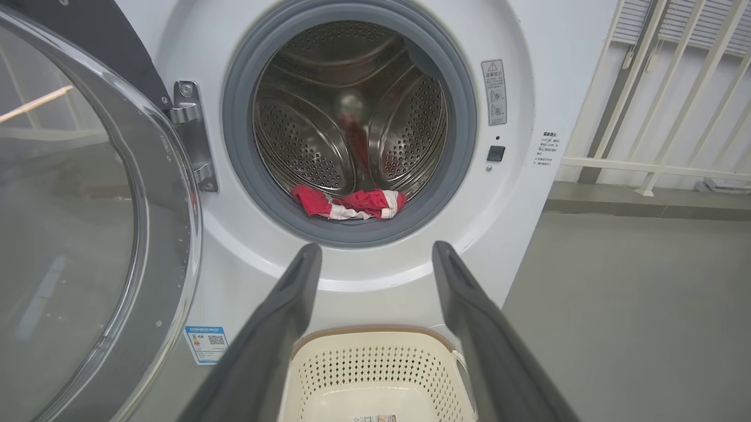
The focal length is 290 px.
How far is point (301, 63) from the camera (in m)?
0.637
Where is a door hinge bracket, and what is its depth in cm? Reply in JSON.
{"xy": [191, 134], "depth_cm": 35.2}
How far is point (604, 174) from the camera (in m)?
1.545
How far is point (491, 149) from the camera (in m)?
0.409
